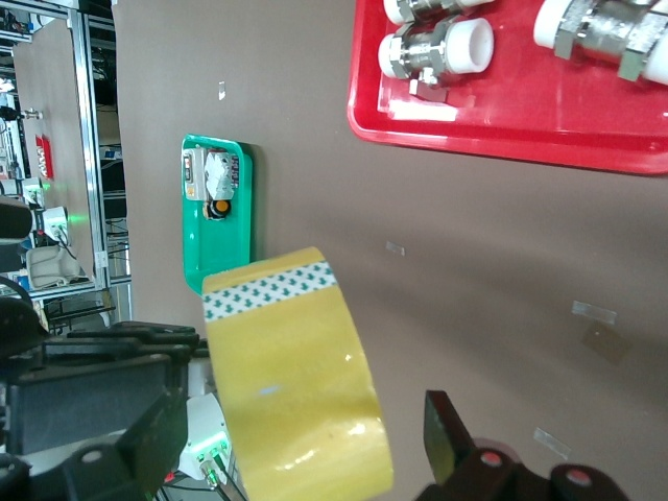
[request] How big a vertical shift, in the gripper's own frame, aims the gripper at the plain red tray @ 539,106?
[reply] The up/down move of the end effector in its own frame that lines it up with the plain red tray @ 539,106 is 15.9cm up.
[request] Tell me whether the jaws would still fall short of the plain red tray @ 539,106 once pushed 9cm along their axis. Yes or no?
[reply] Yes
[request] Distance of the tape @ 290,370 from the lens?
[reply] In camera coordinates, the tape @ 290,370 has a depth of 12.2cm.
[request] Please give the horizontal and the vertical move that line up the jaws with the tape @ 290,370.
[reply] You point straight at the tape @ 290,370 after moving 0.3cm to the left and 2.9cm up.
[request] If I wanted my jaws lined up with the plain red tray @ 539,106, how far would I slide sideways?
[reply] To be in line with the plain red tray @ 539,106, the fingertips should slide 18.0cm to the right.
